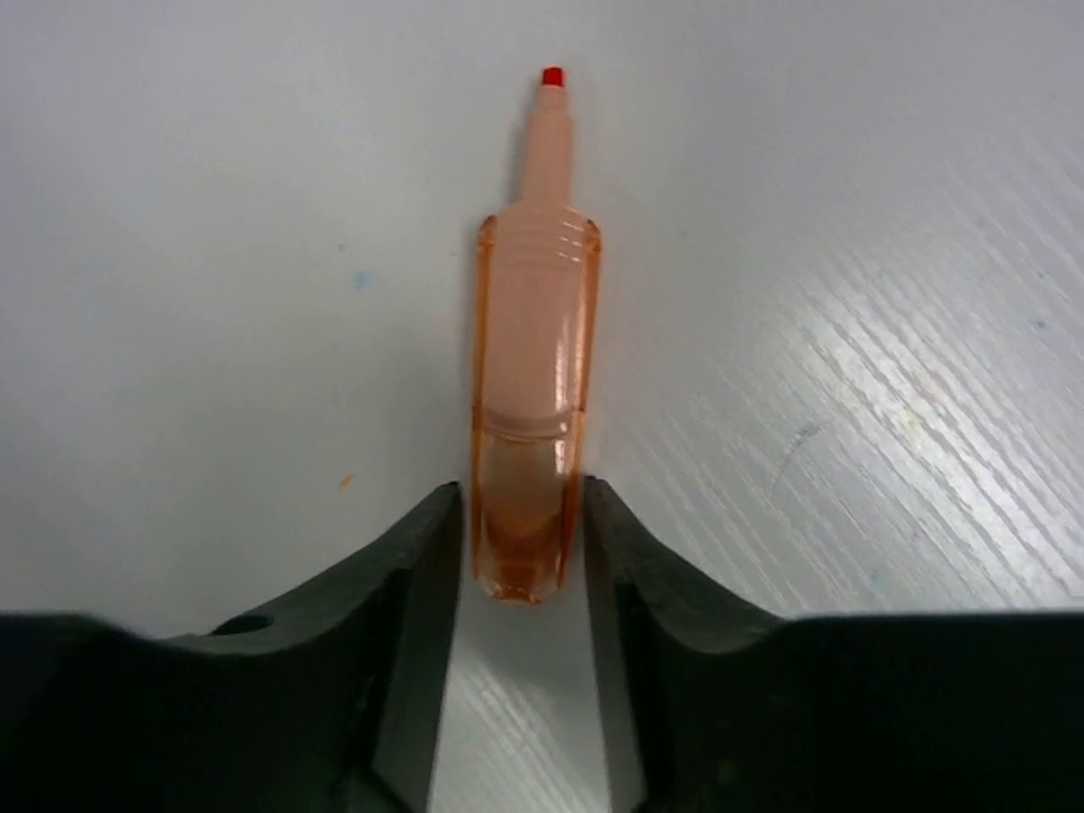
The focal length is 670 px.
**Question:** I need the width of the orange translucent highlighter. (in mm) Roughly is fine. Just the number.
**Answer:** 25

**Question:** How long is the orange translucent highlighter in actual size (mm)? Roughly is fine. Just the number.
**Answer:** 114

**Question:** Depth to the orange translucent highlighter, please. (in mm) Roughly is fine. Just the number.
**Answer:** 141

